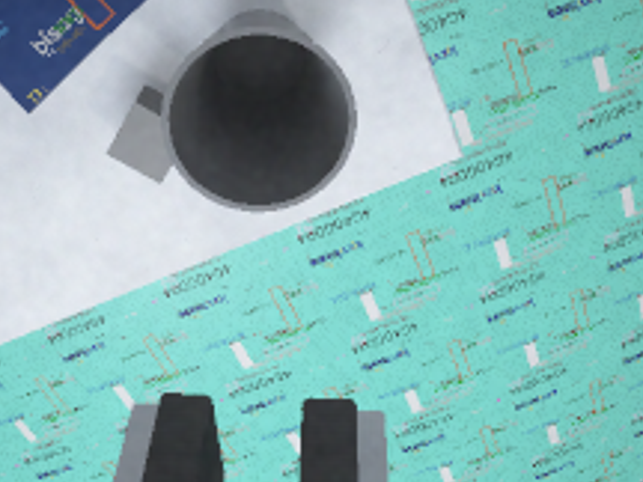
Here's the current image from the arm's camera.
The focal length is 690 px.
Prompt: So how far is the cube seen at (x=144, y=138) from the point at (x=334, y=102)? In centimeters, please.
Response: approx 10.9 centimeters

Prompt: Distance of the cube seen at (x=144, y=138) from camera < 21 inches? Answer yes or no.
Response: yes

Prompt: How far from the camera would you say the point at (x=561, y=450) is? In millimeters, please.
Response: Looks like 1463 millimeters.

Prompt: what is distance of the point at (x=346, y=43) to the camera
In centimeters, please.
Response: About 35.4 centimeters.

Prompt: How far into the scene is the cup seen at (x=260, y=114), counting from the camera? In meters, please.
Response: I'd estimate 0.346 meters.

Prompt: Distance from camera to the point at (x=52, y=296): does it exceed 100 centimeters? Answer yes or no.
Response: no

